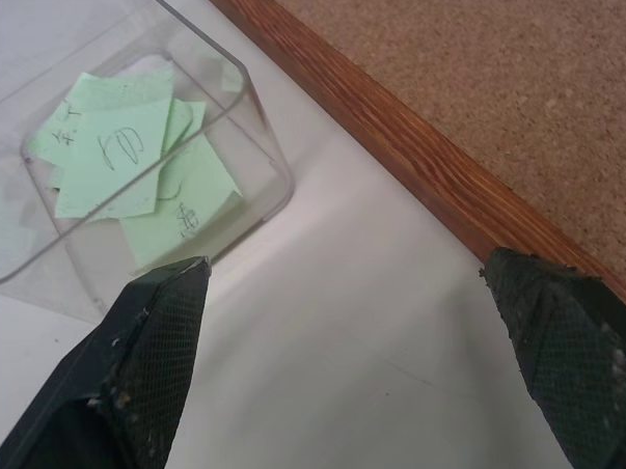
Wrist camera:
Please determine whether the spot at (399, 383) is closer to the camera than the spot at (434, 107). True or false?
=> true
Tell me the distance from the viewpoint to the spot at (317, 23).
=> around 20.1cm
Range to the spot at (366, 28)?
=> around 19.0cm
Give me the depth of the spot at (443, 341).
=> around 12.8cm
